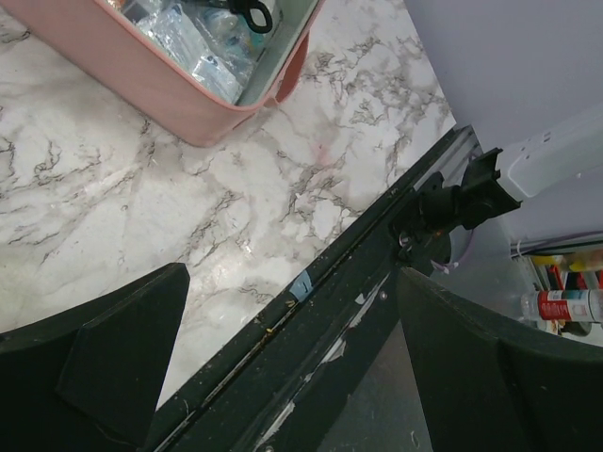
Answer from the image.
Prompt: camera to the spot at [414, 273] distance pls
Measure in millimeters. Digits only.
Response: 131

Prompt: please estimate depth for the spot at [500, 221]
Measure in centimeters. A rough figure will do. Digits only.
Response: 82

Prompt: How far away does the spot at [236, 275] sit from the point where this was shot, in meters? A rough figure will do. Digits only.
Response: 0.36

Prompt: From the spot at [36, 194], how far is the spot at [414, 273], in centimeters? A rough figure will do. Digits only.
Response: 27

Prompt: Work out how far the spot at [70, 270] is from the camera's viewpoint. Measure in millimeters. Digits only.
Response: 269

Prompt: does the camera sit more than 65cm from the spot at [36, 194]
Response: no

